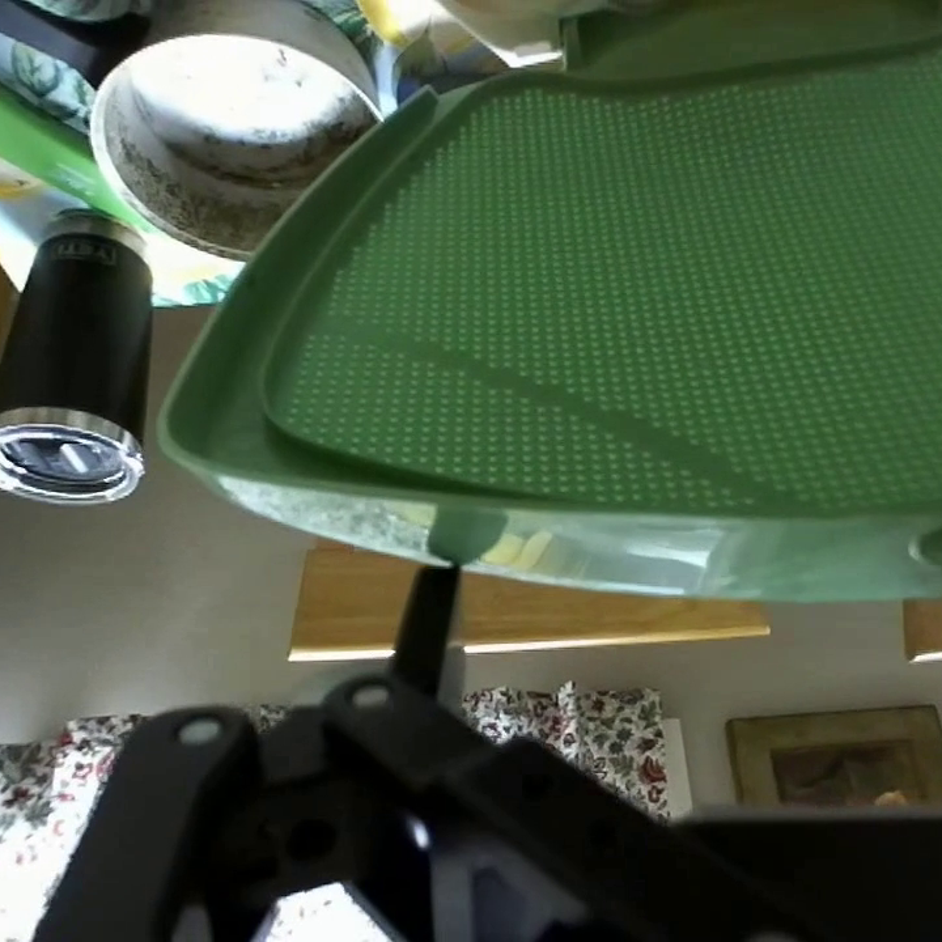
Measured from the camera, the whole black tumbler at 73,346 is 0.594 m away.
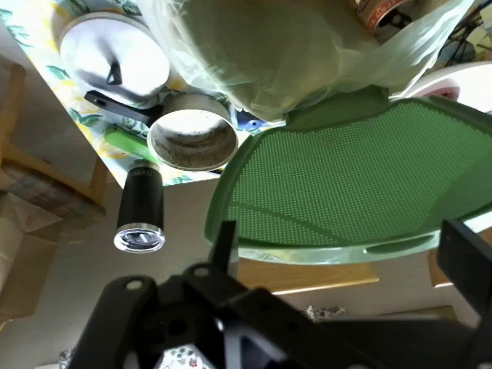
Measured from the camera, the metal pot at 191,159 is 0.774 m away.
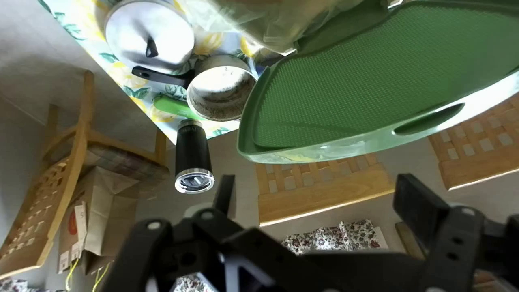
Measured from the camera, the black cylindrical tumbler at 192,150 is 0.722 m away.
